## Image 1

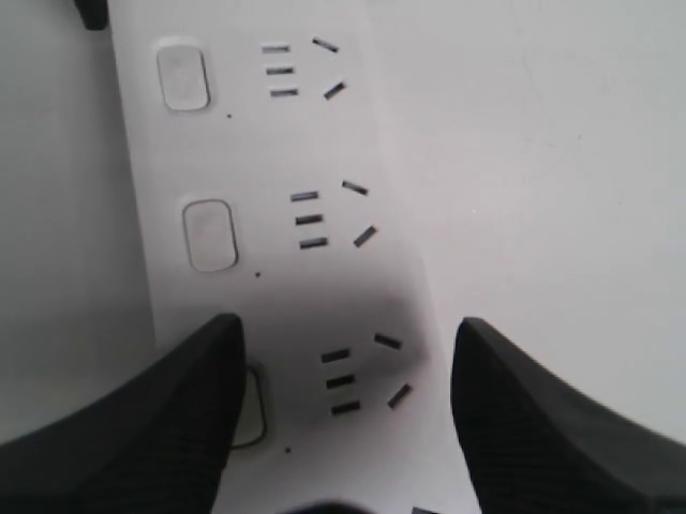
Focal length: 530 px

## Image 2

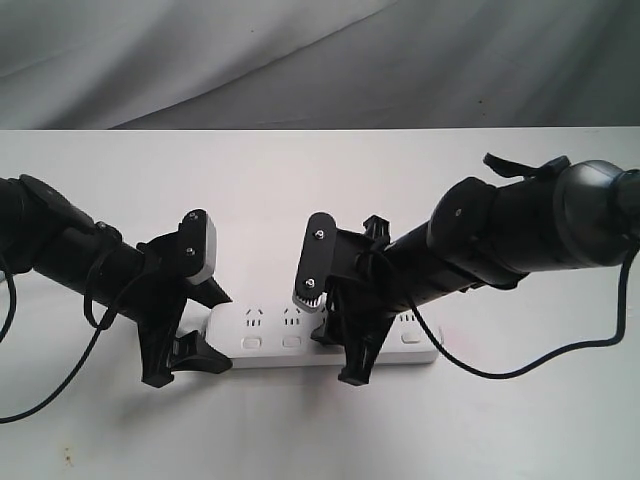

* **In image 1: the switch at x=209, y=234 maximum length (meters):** 0.017
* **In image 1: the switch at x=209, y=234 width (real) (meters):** 0.011
